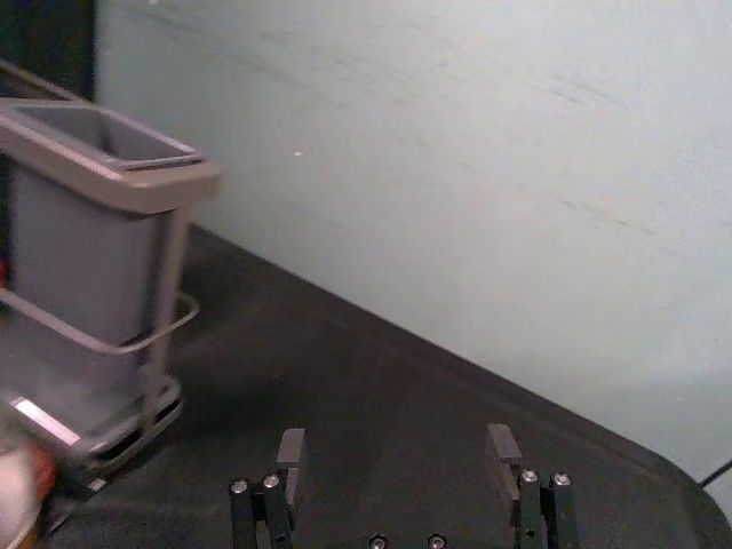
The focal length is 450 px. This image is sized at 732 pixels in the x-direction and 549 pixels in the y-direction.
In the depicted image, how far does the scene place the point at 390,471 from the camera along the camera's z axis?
0.978 feet

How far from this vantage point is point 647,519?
1.106 feet

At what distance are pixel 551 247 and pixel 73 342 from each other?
0.622 meters

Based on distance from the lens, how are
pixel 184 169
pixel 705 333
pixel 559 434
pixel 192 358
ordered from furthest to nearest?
pixel 705 333, pixel 559 434, pixel 192 358, pixel 184 169

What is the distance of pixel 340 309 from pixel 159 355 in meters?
0.238

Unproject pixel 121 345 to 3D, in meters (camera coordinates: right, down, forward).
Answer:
(-0.118, 0.034, 0.217)

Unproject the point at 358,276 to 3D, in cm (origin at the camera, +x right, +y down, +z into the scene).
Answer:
(-1.2, 0.1, 79.0)

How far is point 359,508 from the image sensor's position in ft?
0.880

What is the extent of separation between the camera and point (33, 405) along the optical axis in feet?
0.758

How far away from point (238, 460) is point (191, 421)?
40mm

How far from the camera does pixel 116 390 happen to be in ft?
0.769

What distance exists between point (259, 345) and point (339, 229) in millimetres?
433

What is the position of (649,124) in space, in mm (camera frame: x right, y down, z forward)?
(368, -197, 579)

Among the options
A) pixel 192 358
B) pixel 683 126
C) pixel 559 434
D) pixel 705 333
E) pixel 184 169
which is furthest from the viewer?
pixel 705 333

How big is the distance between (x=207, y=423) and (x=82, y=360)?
0.092 meters

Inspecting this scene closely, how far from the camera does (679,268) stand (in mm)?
620

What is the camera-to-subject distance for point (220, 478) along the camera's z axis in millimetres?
252

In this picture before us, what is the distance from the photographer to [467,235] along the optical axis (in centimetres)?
70.4

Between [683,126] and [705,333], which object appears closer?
[683,126]

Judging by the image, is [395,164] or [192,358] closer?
[192,358]

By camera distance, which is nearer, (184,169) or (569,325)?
(184,169)

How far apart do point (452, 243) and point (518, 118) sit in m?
0.205

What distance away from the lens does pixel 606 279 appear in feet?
2.155
